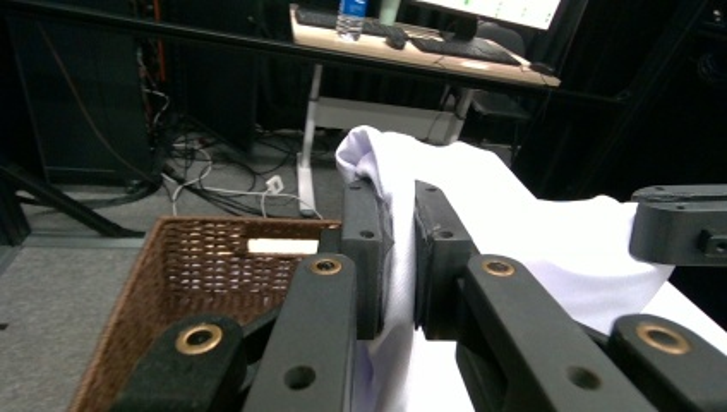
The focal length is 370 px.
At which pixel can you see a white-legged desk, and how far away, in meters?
[412,52], 1.298 meters

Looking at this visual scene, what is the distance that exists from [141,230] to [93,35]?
0.64 meters

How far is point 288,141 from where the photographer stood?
83.51 inches

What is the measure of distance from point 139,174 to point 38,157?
0.31m

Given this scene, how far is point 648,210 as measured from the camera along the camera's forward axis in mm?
140

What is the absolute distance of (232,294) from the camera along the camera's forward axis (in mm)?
439

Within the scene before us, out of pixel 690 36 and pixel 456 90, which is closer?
pixel 690 36

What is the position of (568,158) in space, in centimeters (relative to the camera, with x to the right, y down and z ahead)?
(83.1, -19.2, 149.9)

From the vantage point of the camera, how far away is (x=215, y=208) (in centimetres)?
153.9

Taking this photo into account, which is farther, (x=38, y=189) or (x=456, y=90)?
(x=456, y=90)

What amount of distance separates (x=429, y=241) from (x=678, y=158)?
1556 millimetres

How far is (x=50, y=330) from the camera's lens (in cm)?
99.4

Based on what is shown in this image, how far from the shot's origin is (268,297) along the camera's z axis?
448 millimetres

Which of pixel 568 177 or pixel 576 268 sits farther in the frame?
pixel 568 177

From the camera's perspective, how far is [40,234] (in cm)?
123.5

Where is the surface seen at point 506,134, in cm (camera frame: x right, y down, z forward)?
(100.0, -49.7, 258.7)

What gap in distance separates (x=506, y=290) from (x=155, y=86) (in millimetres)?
1969

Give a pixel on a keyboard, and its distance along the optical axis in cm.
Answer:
(386, 33), 136.7 cm

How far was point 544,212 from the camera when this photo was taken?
156mm
